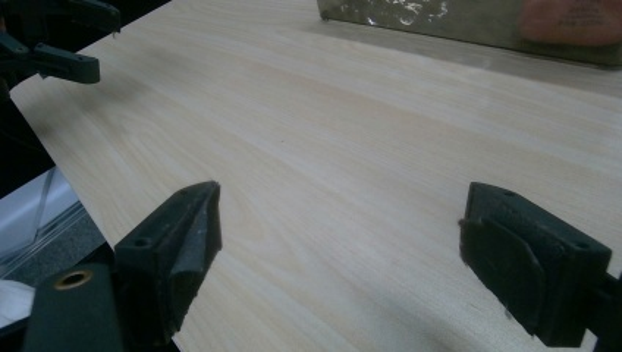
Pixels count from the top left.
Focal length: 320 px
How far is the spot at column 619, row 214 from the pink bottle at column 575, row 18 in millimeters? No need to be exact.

124 mm.

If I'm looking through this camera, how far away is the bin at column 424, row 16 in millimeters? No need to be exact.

255 mm.

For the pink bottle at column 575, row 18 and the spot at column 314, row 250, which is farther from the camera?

The pink bottle at column 575, row 18.

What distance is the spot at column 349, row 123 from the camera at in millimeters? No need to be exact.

222 mm.

